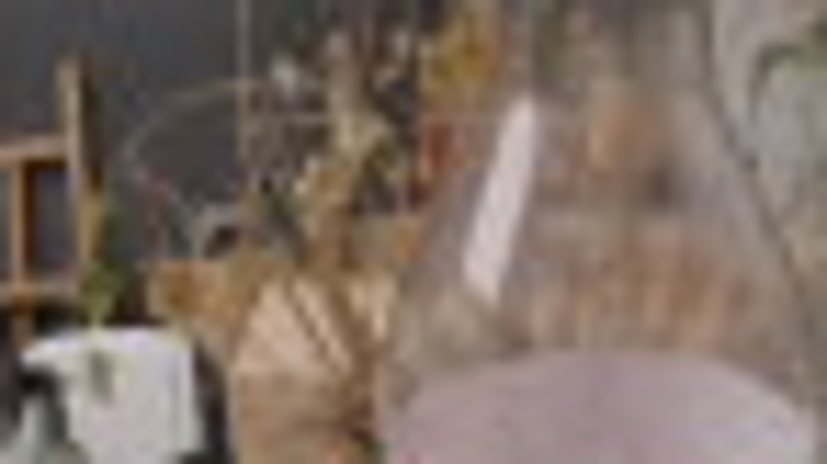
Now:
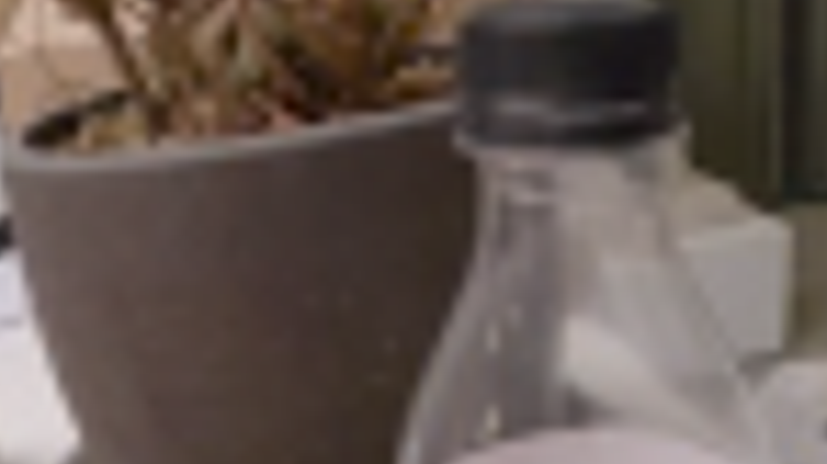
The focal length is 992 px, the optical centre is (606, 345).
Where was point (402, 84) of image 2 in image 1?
out of view
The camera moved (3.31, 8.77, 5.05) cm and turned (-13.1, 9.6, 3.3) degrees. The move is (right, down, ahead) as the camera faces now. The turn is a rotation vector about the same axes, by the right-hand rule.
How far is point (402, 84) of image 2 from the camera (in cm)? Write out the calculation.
Same point in image 1: out of view, so can't triangulate
Estimated depth ~ 34.3 cm
